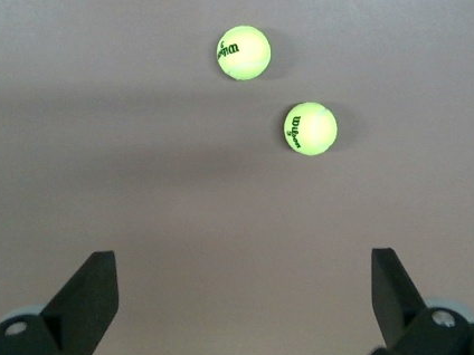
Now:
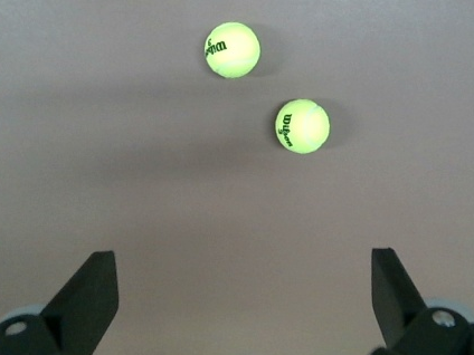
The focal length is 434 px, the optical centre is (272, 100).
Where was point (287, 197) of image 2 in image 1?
[294, 198]
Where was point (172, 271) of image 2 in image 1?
[179, 270]
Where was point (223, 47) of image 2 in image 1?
[235, 49]
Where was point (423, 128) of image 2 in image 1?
[428, 133]
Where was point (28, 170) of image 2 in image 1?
[40, 166]
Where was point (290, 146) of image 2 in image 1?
[298, 148]
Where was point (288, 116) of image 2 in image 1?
[297, 118]
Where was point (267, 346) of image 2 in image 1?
[271, 346]
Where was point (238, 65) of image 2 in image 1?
[249, 67]
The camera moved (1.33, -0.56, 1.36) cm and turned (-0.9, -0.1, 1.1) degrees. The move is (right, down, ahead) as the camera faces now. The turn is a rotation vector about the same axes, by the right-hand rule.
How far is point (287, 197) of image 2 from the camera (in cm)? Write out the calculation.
Same point in image 1: (294, 198)
Lens distortion: small
With the camera's turn undone = (294, 198) rotated by (0.9, 0.1, -1.1) degrees = (296, 190)
Disparity in x = 296 − 287 = 9 px, too small to triangulate
Estimated depth ≈ 60.2 cm
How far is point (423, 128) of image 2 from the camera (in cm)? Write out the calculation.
Same point in image 1: (428, 133)
Lens distortion: small
With the camera's turn undone = (428, 133) rotated by (0.9, 0.1, -1.1) degrees = (429, 123)
Disparity in x = 429 − 423 = 6 px, too small to triangulate
Estimated depth ≈ 58.1 cm
